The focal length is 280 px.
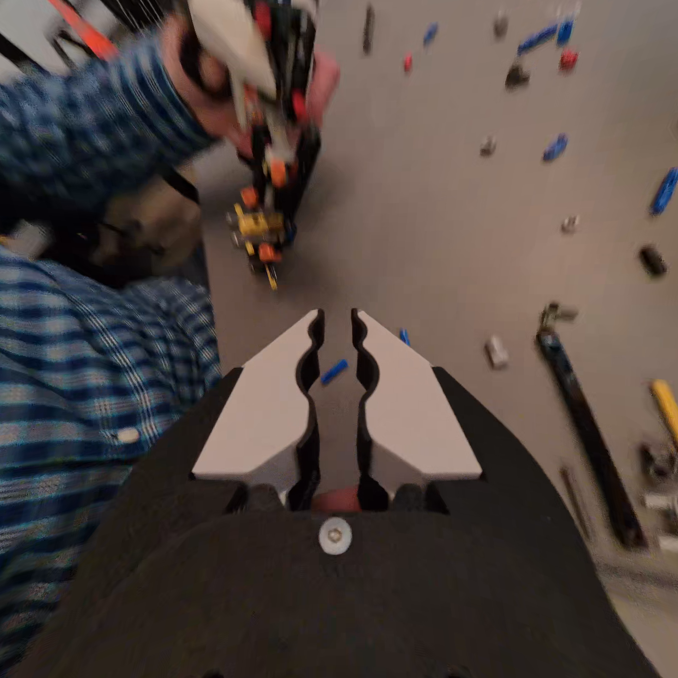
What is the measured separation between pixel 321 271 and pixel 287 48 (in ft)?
0.475

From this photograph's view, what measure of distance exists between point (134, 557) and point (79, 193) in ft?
1.281

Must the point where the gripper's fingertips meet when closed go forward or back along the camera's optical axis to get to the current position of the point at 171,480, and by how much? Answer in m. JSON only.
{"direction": "back", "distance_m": 0.091}

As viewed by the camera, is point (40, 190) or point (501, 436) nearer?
point (501, 436)

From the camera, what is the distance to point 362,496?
18.3cm

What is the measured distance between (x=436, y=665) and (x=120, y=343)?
0.836 feet

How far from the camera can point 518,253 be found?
178 millimetres

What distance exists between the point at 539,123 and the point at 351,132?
15.6 centimetres

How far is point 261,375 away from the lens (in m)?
0.090

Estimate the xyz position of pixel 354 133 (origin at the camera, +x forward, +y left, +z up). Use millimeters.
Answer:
(269, -15, 194)

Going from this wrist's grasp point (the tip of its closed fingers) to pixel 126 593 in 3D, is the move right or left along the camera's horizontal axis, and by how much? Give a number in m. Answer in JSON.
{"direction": "left", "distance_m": 0.032}

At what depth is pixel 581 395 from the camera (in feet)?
0.465

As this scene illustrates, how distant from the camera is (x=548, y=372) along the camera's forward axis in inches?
6.15

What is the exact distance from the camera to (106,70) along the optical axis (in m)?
0.233

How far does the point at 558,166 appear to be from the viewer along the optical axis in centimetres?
18.1

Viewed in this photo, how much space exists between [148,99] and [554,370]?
0.358 meters

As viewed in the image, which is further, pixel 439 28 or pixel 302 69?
pixel 439 28

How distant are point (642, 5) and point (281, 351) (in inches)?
12.52

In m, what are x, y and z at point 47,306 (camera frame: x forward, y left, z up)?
(0.192, 0.197, 0.022)

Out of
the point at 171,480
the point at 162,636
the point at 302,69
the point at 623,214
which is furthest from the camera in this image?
the point at 623,214

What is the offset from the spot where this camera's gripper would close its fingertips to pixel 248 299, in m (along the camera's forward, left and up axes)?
(0.122, 0.088, 0.023)

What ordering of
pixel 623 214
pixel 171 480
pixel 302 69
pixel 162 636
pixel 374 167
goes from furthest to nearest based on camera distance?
pixel 374 167 → pixel 623 214 → pixel 302 69 → pixel 171 480 → pixel 162 636

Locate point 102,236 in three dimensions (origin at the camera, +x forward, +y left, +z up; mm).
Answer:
(1959, 1631, 707)

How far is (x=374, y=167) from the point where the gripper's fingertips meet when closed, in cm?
16.7

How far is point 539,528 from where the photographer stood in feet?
0.178

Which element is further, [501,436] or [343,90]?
[343,90]

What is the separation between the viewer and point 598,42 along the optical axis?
0.620 feet
